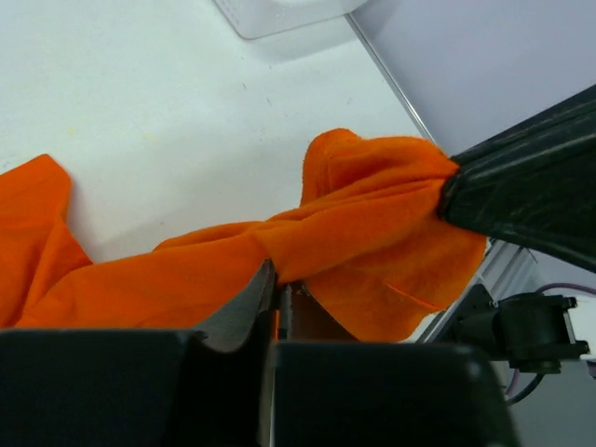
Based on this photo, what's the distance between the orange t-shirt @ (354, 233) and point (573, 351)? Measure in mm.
about 401 millimeters

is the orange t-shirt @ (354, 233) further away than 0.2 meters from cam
no

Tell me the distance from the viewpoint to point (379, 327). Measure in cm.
about 13.0 centimeters

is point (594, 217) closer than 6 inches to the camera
yes

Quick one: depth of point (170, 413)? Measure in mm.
about 33 millimeters

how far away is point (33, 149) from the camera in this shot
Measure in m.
about 0.320 meters

